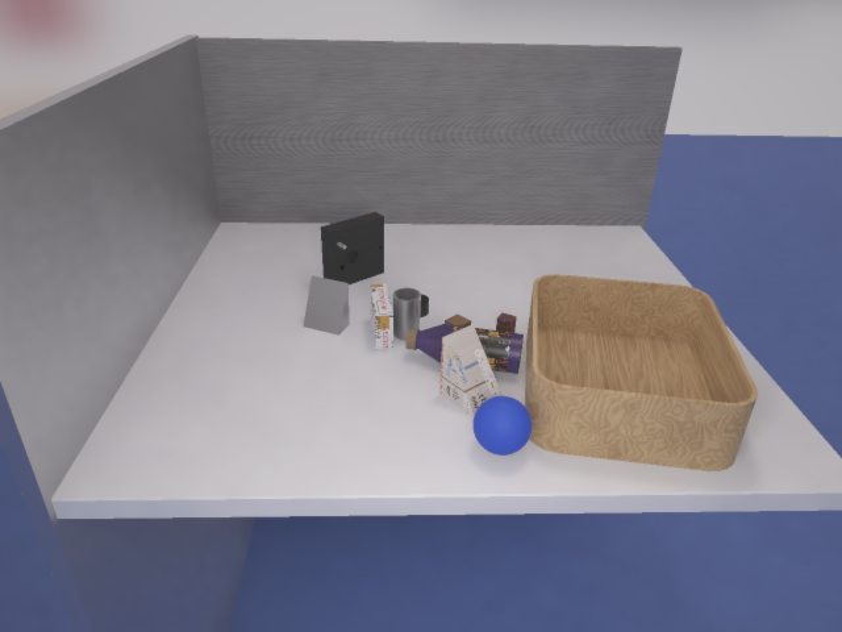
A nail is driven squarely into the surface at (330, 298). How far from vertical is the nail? 64 degrees.
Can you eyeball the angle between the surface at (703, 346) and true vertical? 0 degrees.
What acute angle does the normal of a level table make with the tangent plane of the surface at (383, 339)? 1 degree.
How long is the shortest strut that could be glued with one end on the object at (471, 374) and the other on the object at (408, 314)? 5 inches.
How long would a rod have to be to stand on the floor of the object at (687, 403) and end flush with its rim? 3 inches.
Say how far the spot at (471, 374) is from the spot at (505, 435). 5 inches.
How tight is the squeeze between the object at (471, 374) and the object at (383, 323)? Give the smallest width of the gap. 5 inches.
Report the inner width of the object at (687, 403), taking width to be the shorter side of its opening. 9 inches.
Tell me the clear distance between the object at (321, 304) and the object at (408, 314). 3 inches.
